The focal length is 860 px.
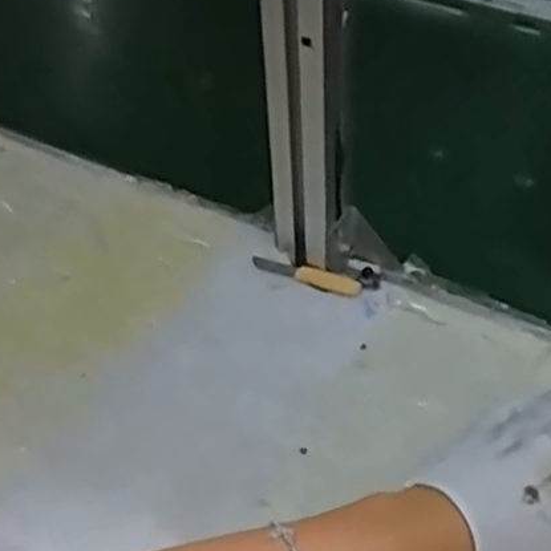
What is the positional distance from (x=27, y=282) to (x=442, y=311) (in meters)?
0.299

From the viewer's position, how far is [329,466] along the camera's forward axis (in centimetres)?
51.2

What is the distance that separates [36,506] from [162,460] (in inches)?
3.00

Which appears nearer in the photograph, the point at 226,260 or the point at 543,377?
the point at 543,377

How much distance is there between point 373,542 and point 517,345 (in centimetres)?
19.8

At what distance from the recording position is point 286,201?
615 millimetres

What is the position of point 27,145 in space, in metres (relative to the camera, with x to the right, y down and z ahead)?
(-0.202, -0.105, 0.746)

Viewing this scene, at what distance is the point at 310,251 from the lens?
61.8 cm

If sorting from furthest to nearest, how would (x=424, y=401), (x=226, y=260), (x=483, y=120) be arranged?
(x=483, y=120) → (x=226, y=260) → (x=424, y=401)

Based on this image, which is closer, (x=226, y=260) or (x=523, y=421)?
(x=523, y=421)

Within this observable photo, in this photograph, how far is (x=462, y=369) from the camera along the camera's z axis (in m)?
0.545

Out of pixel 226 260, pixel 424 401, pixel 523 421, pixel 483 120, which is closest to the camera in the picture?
pixel 523 421

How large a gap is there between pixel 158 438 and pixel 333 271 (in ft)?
0.583

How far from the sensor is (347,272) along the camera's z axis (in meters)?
0.630

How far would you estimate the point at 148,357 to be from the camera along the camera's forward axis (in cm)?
58.6

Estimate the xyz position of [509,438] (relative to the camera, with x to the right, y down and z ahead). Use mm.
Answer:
(130, 91, 468)

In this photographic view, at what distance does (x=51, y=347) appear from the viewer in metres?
0.601

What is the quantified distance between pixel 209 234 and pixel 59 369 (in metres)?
0.153

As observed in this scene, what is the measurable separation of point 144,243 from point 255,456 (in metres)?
0.210

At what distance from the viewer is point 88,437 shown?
1.762ft

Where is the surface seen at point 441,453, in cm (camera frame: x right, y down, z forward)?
(9.4, 10.1, 48.0)

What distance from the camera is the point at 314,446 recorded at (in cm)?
52.2

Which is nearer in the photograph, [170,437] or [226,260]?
[170,437]
